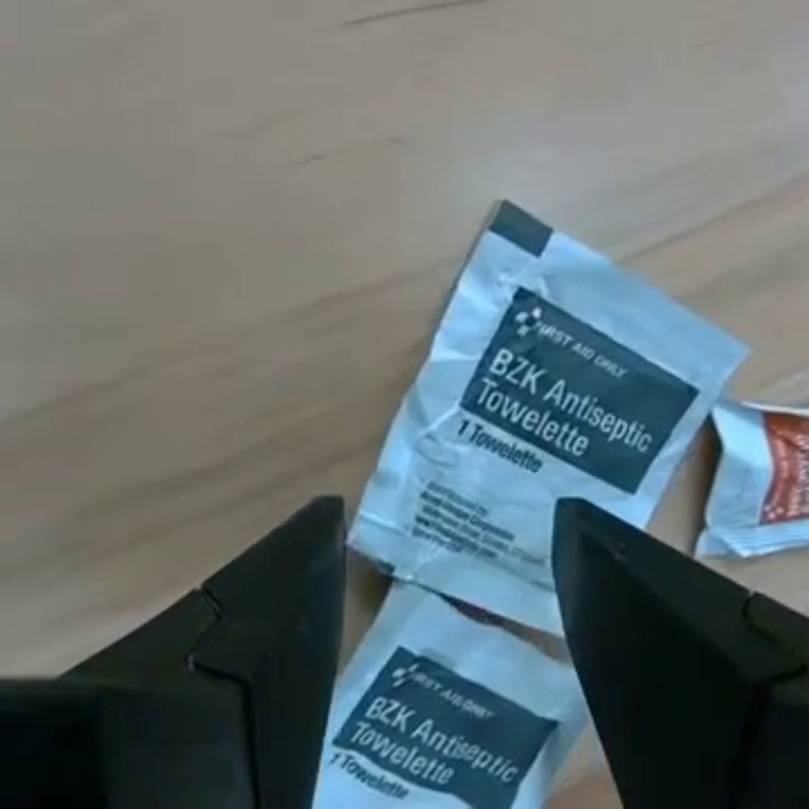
To point the jaws dead-on at the alcohol pad packet at (459,711), how much should they move horizontally and vertically in the gripper frame? -> Right by 2 millimetres / down by 28 millimetres.
